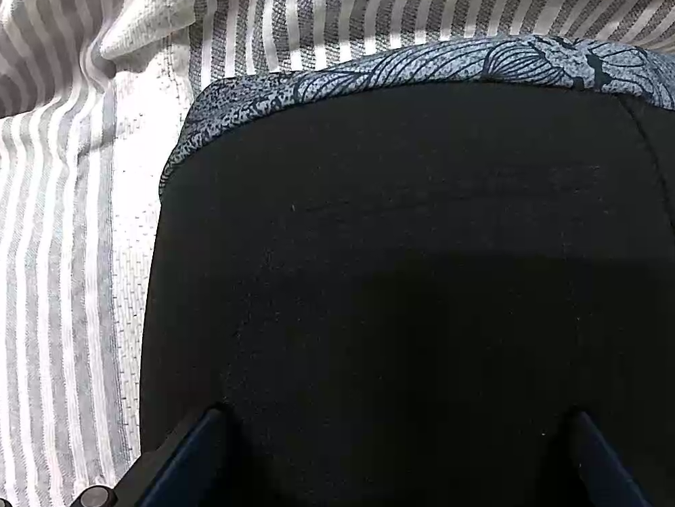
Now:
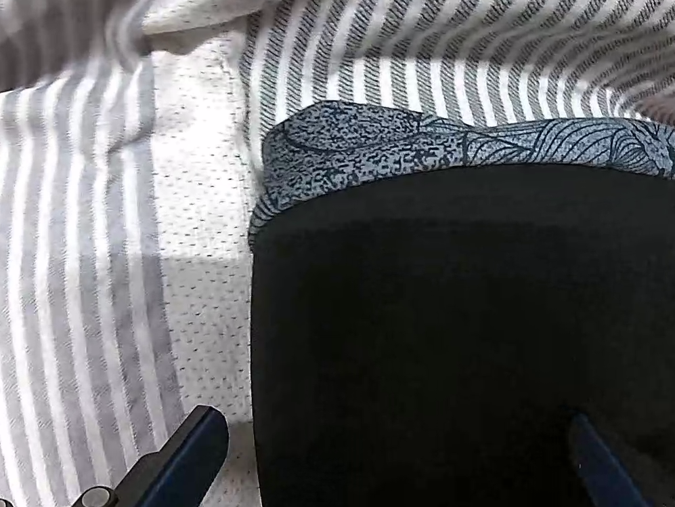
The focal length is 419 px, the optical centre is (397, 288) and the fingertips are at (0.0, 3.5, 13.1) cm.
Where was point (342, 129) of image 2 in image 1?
[219, 99]
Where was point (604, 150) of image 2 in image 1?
[476, 61]
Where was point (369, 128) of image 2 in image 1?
[238, 93]
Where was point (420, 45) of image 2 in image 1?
[347, 27]
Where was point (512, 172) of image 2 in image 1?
[352, 101]
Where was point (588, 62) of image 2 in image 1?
[534, 12]
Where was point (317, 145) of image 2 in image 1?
[199, 117]
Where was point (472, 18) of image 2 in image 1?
out of view
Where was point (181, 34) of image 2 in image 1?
[136, 55]
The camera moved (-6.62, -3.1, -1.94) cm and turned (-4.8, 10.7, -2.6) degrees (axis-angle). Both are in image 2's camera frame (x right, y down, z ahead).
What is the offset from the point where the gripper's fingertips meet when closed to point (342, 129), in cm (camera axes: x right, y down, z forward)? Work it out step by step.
Match in image 1: (219, 99)
Lens distortion: too large to triangulate
Depth ≈ 14.0 cm
Right of the camera ≈ -1.9 cm
Down from the camera ≈ -5.6 cm
From the fingertips = (right, down, depth) - fingertips = (-1.9, -5.6, 14.0) - (0.0, 3.5, 13.1) = (-1.9, -9.1, 0.9) cm
Between the fingers? no
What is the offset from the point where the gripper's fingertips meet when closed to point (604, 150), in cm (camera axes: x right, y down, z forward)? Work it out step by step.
Match in image 1: (476, 61)
Lens distortion: too large to triangulate
Depth ≈ 14.6 cm
Right of the camera ≈ 8.3 cm
Down from the camera ≈ -5.5 cm
From the fingertips = (right, down, depth) - fingertips = (8.3, -5.5, 14.6) - (0.0, 3.5, 13.1) = (8.3, -9.0, 1.5) cm
Between the fingers? no
